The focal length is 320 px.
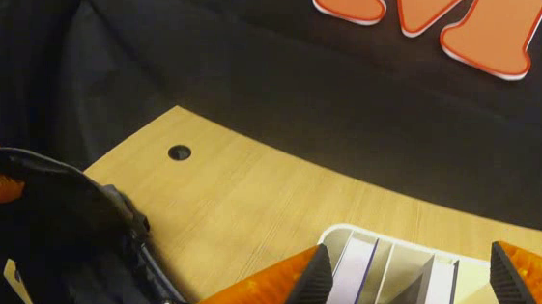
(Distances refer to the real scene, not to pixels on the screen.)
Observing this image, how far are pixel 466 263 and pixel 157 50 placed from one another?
78.0 centimetres

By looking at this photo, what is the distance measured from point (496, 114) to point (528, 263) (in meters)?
0.456

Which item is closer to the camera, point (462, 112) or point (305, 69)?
point (462, 112)

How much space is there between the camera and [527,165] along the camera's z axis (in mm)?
452

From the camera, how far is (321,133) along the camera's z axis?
0.651 meters

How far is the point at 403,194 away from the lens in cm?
65.8

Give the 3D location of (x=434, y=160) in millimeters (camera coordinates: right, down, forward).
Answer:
(321, 24, 556)

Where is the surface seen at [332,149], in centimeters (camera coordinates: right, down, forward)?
(13.4, -0.7, 66.4)

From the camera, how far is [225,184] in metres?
0.664

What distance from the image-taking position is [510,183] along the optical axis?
0.499 m

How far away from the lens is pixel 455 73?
0.419 meters

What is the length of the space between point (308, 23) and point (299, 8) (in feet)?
0.116

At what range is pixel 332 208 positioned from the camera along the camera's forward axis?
2.047 feet

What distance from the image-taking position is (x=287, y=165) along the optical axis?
731mm

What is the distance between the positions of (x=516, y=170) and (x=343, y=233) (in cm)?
40.7

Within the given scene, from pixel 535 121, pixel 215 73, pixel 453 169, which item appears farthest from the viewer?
pixel 215 73

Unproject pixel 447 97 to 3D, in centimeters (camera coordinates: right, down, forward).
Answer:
(29.5, -10.4, 45.5)

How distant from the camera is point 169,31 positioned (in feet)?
2.151

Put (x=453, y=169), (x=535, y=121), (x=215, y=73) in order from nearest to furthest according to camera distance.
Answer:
(x=535, y=121)
(x=453, y=169)
(x=215, y=73)

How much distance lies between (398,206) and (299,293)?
0.591 m

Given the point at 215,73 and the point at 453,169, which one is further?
the point at 215,73

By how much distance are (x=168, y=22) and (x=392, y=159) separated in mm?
615

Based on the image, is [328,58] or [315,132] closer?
[328,58]
